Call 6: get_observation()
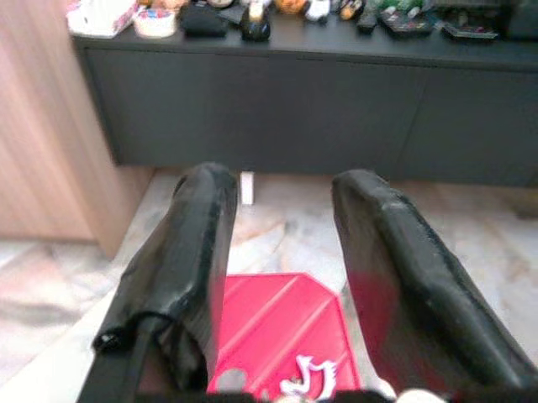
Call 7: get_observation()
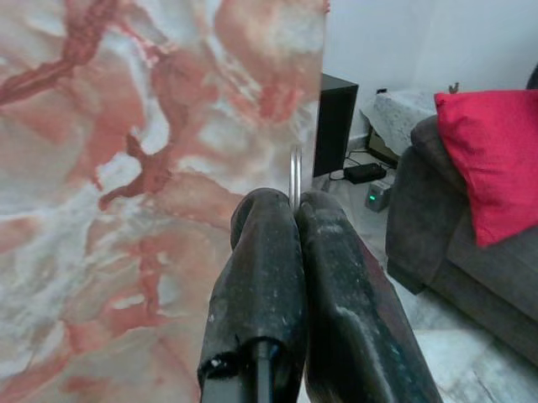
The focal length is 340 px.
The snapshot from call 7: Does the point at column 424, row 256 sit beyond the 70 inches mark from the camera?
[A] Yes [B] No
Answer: [B]
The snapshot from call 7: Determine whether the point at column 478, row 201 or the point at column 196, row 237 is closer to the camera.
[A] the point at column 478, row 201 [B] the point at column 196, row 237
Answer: [B]
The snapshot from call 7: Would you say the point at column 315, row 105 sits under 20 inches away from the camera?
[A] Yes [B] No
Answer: [A]
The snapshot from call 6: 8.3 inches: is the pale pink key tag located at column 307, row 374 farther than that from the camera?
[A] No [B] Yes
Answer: [B]
